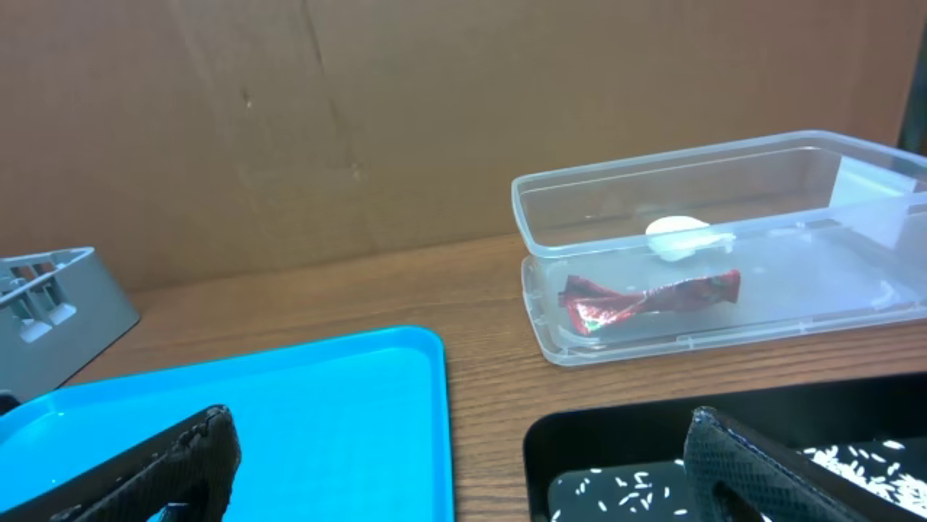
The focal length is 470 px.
### How far must I push the gripper forward so the fingertips line up with the red wrapper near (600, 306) (inches)?
9.5 inches

### In the direction the gripper is pointing, how far off is the black tray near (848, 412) (inches)?
5.3 inches

### sideways move needed to align with the black tray (inches)?
right 8.7 inches

### How far must the arm move sideways so the gripper is aligned with the red wrapper (inches)?
right 4.2 inches

